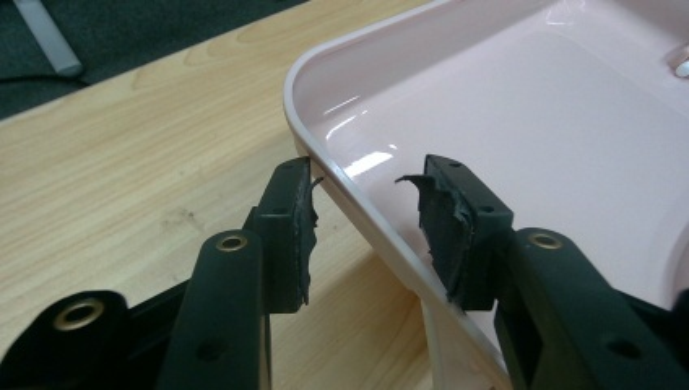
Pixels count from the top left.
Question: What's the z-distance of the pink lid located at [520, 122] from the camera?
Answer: 19.4 centimetres

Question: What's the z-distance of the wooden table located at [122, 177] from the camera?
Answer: 21.6 centimetres

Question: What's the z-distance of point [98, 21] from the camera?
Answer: 119.9 centimetres

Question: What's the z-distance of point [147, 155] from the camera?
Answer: 22.5 centimetres

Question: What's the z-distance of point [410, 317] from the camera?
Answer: 19.4 centimetres

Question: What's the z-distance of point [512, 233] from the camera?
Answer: 8.0 centimetres

